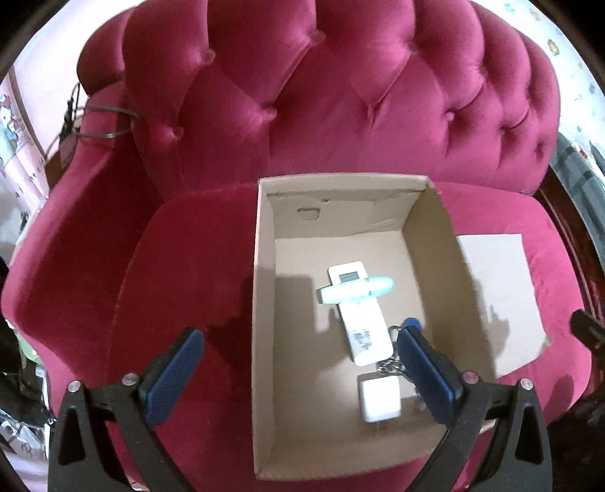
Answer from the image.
Estimate the distance between the camera and the point at (115,136). Measure in cm. Round it.
~30 cm
Estimate the distance between the camera and the point at (117,396). Measure in cm. Round it.
~5 cm
Estimate the distance between the camera and the point at (154,323). Measure in cm. Round it.
~30 cm
Estimate the distance between the camera and the point at (475,176). Measure in cm. Round it.
~41 cm
Estimate the distance between the camera and the point at (236,108). Measure in cm. Round it.
~33 cm
Estimate the distance between the camera and the point at (308,219). Measure in cm. Round it.
~32 cm
I want to know how far the point at (336,449) is from the camera. Measure in cm. Round it.
~18 cm
From the point at (115,136), how far is the point at (336,449)? Measure in cm. Round it.
~59 cm
